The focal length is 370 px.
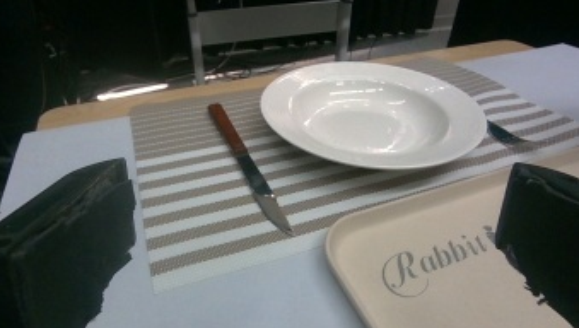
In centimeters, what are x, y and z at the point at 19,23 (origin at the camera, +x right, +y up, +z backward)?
(-80.9, 42.2, -107.9)

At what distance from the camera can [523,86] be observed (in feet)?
1.60

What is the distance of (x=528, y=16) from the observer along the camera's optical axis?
1.21 m

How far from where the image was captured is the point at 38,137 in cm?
37.1

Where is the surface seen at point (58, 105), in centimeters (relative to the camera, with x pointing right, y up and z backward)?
(-86.0, 22.0, -135.2)

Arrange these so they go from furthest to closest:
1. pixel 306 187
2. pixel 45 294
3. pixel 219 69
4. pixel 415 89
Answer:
1. pixel 219 69
2. pixel 415 89
3. pixel 306 187
4. pixel 45 294

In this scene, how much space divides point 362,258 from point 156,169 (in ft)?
0.64

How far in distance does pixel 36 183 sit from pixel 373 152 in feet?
0.98

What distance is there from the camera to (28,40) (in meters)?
1.12

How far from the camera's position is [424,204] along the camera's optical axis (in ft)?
0.96

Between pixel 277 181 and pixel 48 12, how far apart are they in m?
1.75

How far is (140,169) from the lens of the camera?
330 mm

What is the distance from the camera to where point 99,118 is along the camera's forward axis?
1.407ft

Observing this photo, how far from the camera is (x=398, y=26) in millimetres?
2631

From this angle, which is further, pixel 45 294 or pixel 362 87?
pixel 362 87

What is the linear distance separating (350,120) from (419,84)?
9.3cm

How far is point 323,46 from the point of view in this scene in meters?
2.38

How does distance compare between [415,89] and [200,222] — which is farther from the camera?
[415,89]

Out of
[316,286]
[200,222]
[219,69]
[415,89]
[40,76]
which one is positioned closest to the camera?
[316,286]

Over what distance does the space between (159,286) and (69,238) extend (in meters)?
0.18

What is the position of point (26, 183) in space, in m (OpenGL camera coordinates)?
(-0.227, -0.017, -0.312)

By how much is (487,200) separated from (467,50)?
0.43m

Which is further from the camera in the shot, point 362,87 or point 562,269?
point 362,87
